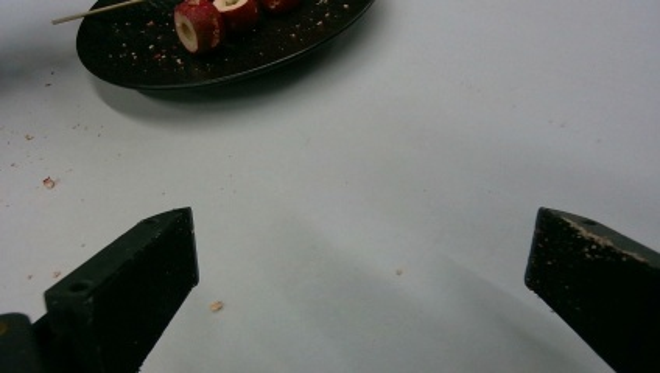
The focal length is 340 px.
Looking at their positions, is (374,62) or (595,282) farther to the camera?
(374,62)

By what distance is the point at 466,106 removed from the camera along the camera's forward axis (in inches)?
6.56

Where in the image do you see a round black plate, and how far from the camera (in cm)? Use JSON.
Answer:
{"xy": [232, 62], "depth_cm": 18.4}

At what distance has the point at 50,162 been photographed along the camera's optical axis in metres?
0.18

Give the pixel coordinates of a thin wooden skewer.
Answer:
(89,13)

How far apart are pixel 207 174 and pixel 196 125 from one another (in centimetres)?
3.9

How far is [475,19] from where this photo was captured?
0.21 meters

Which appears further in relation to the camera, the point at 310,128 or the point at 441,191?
the point at 310,128

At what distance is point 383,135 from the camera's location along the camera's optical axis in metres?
0.16

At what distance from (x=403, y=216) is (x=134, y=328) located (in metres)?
0.10

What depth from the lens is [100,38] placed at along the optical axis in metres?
0.22

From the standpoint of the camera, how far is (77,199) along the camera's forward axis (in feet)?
0.55

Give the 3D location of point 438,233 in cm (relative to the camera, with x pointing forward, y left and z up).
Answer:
(12.9, -4.2, -1.8)

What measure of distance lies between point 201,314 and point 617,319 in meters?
0.12

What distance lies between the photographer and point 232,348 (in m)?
0.12

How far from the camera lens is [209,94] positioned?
0.20 meters

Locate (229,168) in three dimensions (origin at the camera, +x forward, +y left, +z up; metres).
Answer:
(0.164, 0.048, 0.009)

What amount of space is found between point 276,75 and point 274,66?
35 mm

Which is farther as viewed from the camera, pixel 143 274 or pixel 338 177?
pixel 338 177
